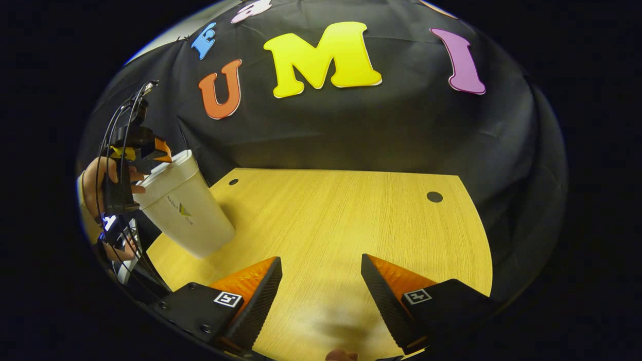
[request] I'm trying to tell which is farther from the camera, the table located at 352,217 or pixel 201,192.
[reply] The table located at 352,217
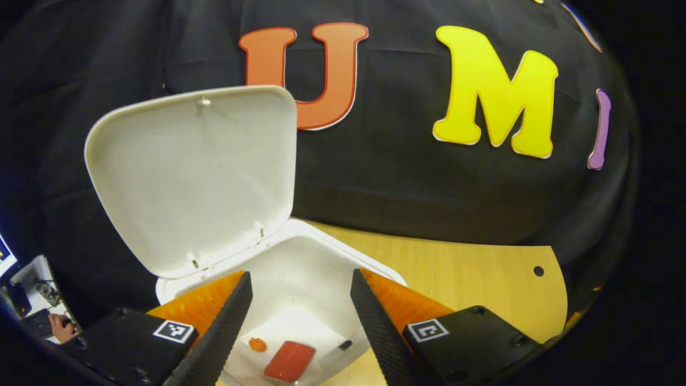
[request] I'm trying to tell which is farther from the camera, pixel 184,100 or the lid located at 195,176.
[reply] The lid located at 195,176
